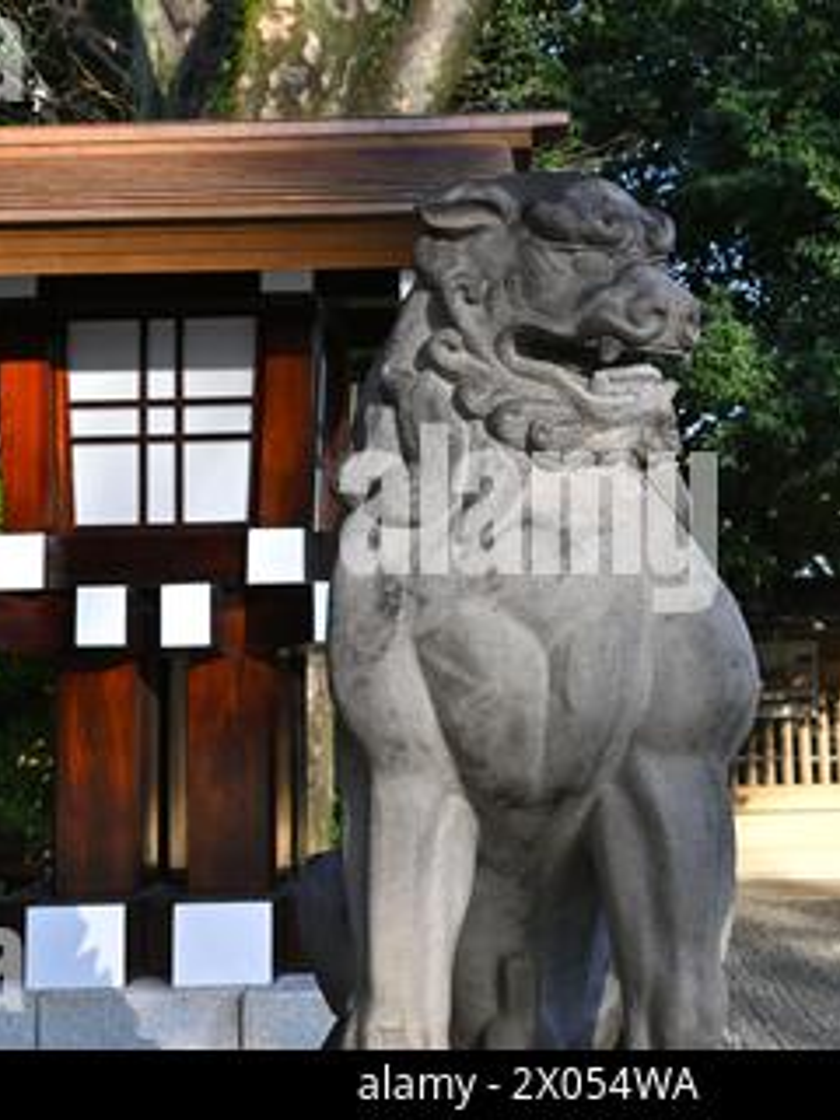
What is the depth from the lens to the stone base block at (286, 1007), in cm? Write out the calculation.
Opposite edges: (240, 1016), (335, 1016)
True span parallel to the image plane ~ 37.1 cm
Apparent span = 335 - 240 = 95 px
Focal length ~ 1400 px
Depth = focal length * true span / apparent span = 1400 * 37.1 / 95 = 546.7 cm
